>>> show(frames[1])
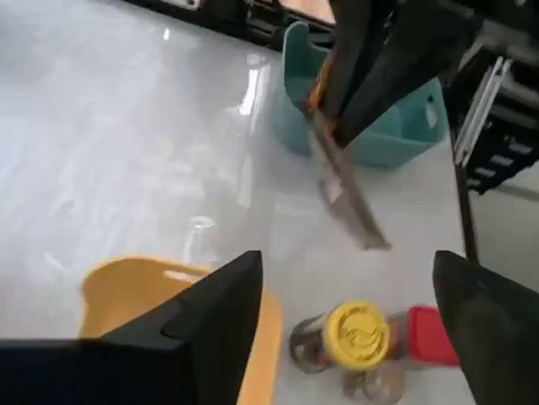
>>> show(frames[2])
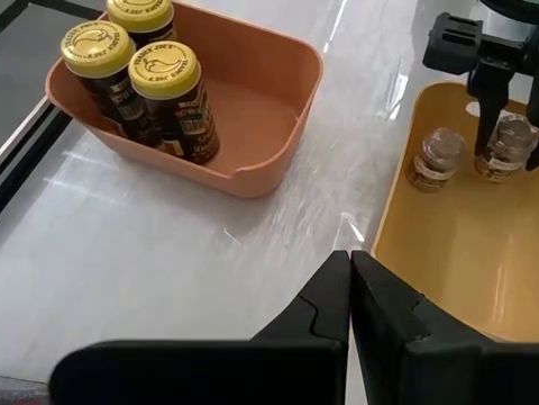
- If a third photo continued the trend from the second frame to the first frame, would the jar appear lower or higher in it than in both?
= lower
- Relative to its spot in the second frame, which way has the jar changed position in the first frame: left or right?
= right
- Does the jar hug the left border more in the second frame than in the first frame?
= yes
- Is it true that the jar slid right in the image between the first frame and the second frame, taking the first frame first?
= no
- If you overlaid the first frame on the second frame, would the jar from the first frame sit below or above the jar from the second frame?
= below
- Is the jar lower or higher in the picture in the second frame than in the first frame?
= higher
